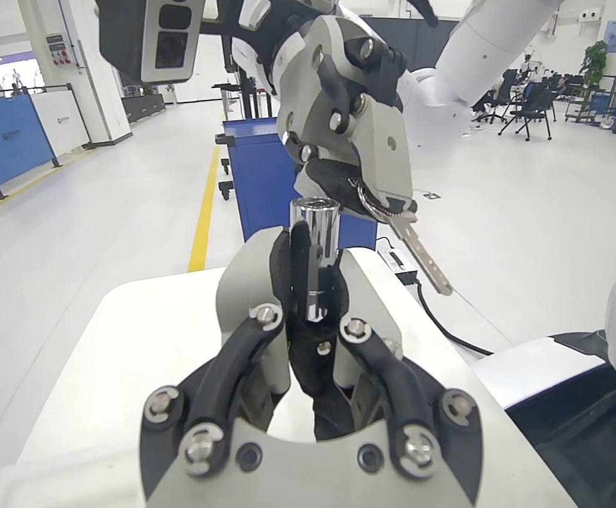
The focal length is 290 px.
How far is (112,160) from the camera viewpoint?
4.359m

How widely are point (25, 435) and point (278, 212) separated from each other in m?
1.217

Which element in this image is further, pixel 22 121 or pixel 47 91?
pixel 47 91

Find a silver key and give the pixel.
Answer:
(425, 259)

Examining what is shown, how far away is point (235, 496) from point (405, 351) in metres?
0.422

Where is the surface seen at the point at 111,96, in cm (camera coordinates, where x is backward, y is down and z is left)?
(-519.2, -294.7, 368.3)

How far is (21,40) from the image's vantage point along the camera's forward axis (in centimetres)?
436.8

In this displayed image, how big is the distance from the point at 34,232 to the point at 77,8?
4.446m

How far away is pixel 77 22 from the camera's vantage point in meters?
4.279

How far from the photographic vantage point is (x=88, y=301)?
5.021ft

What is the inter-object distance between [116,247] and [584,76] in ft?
24.742

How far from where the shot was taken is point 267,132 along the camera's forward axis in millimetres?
1063

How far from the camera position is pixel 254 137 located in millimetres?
1020

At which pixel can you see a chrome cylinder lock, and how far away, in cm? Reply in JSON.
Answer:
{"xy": [314, 223], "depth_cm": 11.9}

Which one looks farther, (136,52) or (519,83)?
(519,83)

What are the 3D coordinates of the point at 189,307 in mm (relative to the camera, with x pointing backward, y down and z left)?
(-543, 103, 227)

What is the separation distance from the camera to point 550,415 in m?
0.582

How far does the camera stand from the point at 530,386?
1.945 ft

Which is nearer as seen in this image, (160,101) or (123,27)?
(123,27)
